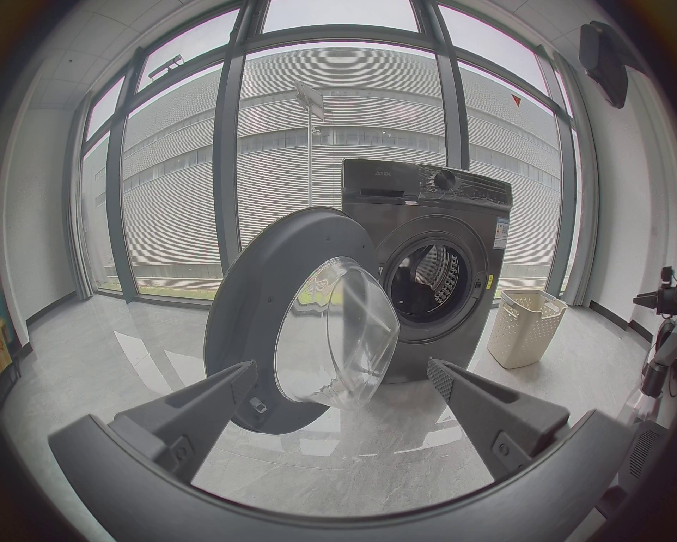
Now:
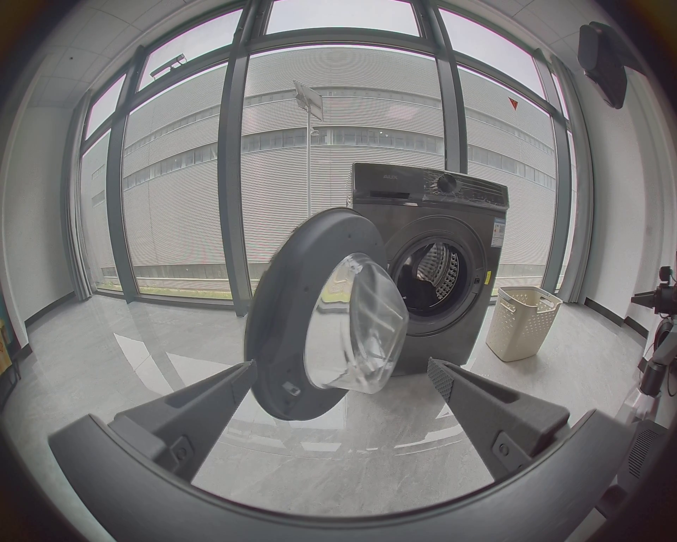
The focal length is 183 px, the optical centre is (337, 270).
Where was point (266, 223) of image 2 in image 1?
[262, 223]
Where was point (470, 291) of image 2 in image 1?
[471, 296]
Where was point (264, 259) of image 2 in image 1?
hidden
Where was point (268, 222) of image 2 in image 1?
[264, 223]
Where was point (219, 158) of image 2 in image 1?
[214, 159]
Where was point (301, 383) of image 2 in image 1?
[271, 397]
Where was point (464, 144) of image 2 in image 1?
[466, 143]
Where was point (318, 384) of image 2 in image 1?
[293, 397]
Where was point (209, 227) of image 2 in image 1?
[206, 228]
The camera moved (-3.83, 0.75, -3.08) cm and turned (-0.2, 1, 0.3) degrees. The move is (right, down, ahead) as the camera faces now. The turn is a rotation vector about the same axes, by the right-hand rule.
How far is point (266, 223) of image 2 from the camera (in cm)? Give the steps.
Match in image 1: (262, 223)
Lens distortion: small
Without the rotation = (262, 223) rotated by (0.2, -1, -0.3) degrees = (258, 222)
Disparity in x = 258 − 266 = -8 px, too small to triangulate
Depth ≈ 115.1 cm
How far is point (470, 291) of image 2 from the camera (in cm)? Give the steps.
Match in image 1: (471, 296)
Lens distortion: too large to triangulate
Depth ≈ 59.9 cm
